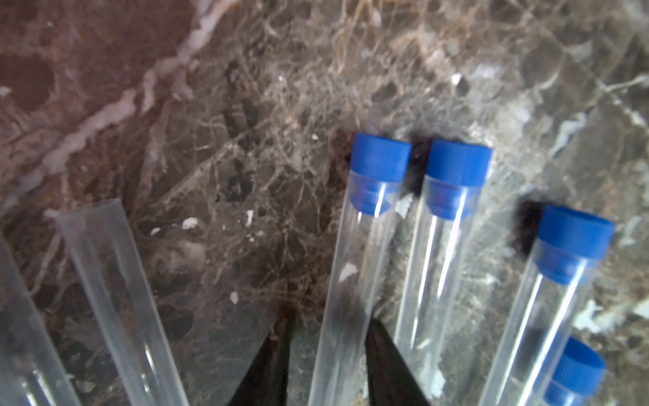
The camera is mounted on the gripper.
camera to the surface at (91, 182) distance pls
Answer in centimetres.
8.4
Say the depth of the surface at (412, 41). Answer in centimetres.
7.2
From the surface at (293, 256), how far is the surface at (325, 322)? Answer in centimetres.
2.7
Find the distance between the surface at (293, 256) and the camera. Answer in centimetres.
9.1
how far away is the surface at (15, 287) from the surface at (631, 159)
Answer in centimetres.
20.7
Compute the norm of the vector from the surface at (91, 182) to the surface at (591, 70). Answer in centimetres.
15.7
